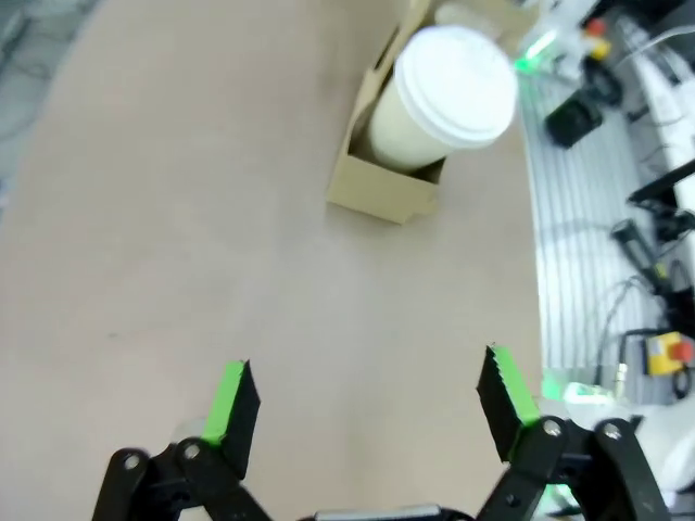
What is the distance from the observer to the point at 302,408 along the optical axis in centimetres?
33.1

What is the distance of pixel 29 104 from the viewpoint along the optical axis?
1.20 metres

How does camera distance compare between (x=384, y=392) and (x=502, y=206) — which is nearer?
(x=384, y=392)

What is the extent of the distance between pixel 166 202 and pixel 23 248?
16.8 cm

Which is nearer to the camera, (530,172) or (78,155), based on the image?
(78,155)

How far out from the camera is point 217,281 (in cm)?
34.4

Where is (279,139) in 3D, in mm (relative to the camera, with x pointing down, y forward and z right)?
(-133, 393, -71)

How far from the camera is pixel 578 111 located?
62.7cm

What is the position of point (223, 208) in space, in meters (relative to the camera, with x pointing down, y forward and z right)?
(-0.055, 0.362, -0.119)

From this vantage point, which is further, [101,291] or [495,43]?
[101,291]

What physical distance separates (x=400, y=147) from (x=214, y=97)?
0.23m

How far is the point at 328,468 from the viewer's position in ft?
1.05

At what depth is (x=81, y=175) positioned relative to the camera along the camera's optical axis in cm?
33.6

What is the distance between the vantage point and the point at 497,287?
1.327 feet

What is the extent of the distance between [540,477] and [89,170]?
43.5 centimetres

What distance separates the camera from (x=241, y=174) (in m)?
0.38

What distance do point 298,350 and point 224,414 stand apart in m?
0.24
